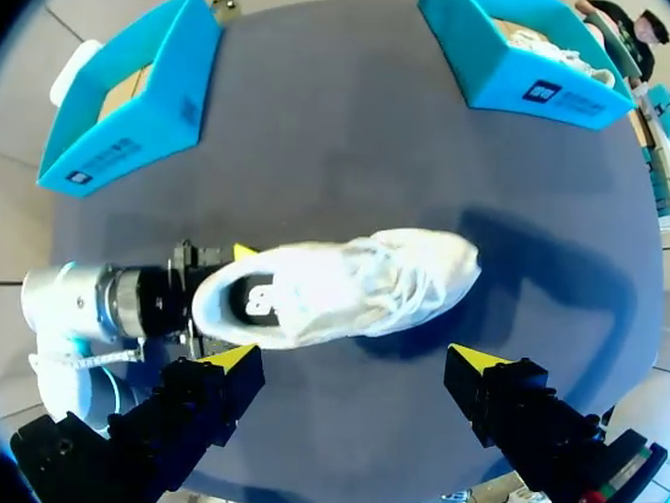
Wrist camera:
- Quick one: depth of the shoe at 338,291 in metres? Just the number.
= 0.212
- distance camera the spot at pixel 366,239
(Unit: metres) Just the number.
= 0.216
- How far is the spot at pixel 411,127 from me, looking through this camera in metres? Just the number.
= 0.306
